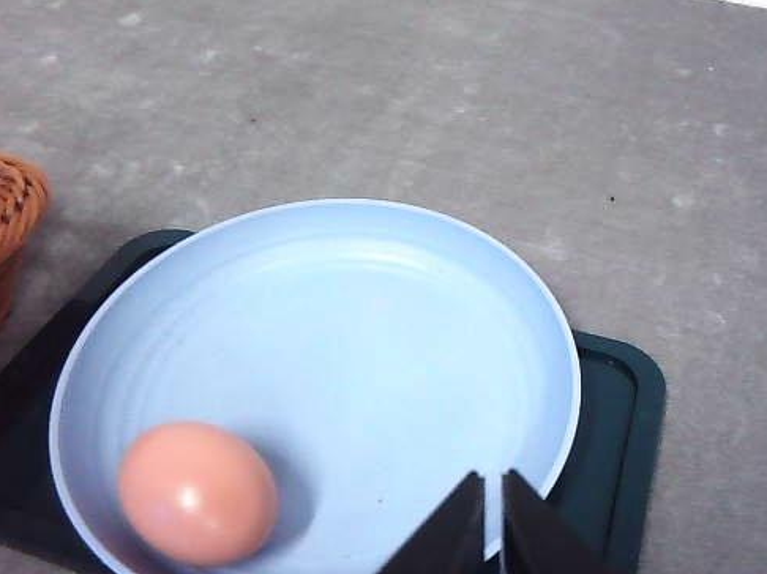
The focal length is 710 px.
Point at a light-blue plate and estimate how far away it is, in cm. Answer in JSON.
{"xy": [373, 339], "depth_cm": 31.8}
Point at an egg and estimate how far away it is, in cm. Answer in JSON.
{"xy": [198, 492], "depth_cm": 23.0}
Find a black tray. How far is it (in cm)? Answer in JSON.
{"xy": [600, 492], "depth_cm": 28.0}
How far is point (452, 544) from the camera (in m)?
0.094
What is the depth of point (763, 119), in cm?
47.4
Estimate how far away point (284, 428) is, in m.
0.289
